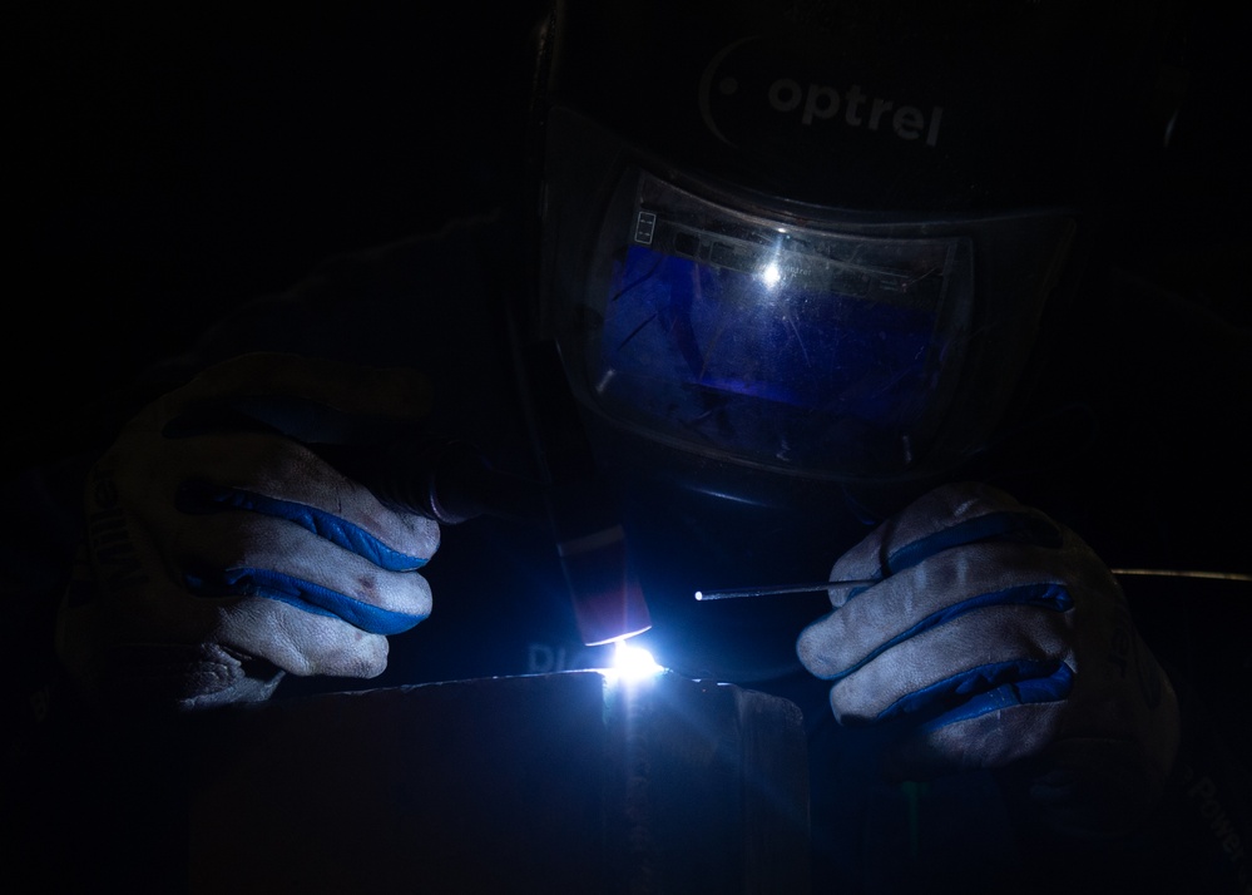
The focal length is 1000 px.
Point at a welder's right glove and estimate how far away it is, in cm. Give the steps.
Pixel: (246, 539)
Endpoints: (84, 690), (415, 377)
Span in the image = √((415 − 84)² + (690 − 377)²) = 456 px
Physical span ≈ 19.6 cm
Depth = focal length × physical span ÷ span in the image = 1000 × 19.6 ÷ 456 = 43.0 cm
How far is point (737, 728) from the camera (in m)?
0.361
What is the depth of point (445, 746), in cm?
34.6
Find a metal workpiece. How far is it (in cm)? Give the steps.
Pixel: (510, 791)
Endpoints: (189, 801), (806, 786)
Span in the image = √((806 − 189)² + (801 − 786)²) = 617 px
Physical span ≈ 21.2 cm
Depth = focal length × physical span ÷ span in the image = 1000 × 21.2 ÷ 617 = 34.4 cm
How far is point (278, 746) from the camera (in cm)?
34.8
